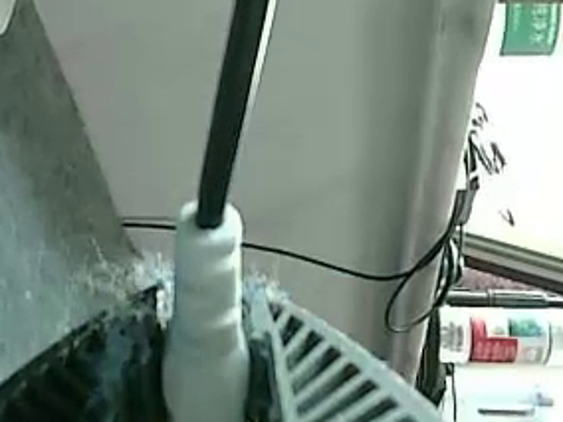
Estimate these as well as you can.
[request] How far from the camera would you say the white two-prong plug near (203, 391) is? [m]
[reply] 0.115 m
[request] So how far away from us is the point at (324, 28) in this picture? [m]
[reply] 0.504 m
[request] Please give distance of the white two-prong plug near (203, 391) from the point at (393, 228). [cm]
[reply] 55.2 cm
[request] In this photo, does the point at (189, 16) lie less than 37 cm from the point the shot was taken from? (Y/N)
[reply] N
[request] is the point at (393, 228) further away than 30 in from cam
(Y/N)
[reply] N
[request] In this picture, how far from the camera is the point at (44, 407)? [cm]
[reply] 10.2 cm
